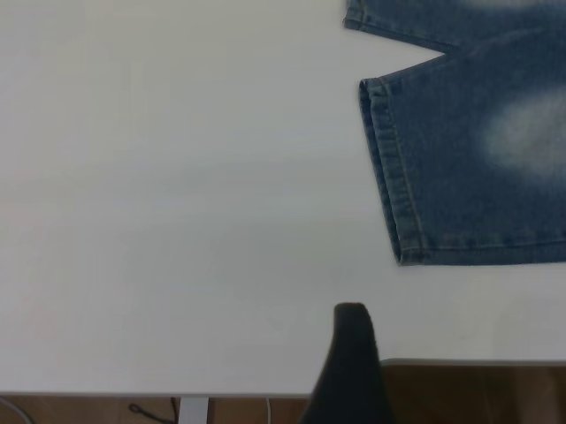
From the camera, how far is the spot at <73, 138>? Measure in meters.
It's roughly 0.470 meters from the lens.
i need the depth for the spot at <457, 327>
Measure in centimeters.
Around 37.9 centimeters.
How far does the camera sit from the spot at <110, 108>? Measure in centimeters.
48.2 centimeters or so.
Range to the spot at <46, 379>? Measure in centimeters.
Approximately 38.0 centimeters.
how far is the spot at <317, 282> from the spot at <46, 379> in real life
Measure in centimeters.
I'd say 20.2 centimeters.
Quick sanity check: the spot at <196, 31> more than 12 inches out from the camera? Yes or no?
yes
